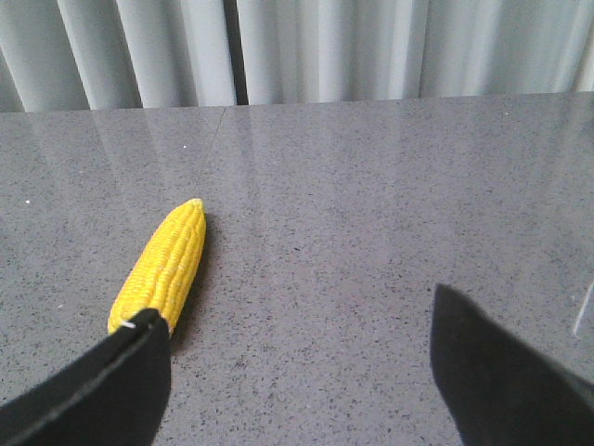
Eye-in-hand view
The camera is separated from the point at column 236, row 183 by 543 mm.
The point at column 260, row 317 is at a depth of 373 mm.
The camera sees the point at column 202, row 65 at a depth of 707 mm.
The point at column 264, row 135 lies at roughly 644 mm from the camera.
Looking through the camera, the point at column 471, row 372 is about 95 mm away.
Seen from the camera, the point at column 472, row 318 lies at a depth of 99 mm.
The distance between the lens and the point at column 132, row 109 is 739 mm.
